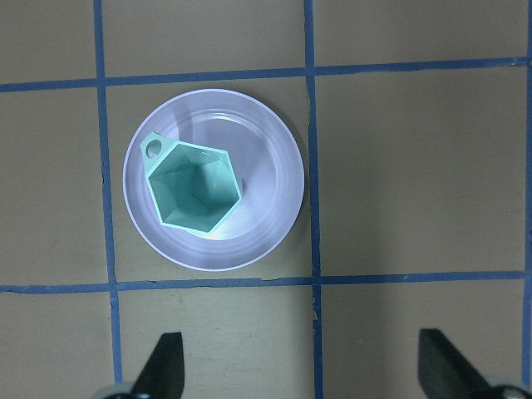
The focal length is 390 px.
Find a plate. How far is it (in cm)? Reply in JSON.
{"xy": [217, 118], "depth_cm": 44.2}
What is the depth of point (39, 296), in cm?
47.4
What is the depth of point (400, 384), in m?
0.466
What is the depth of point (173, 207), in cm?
38.8
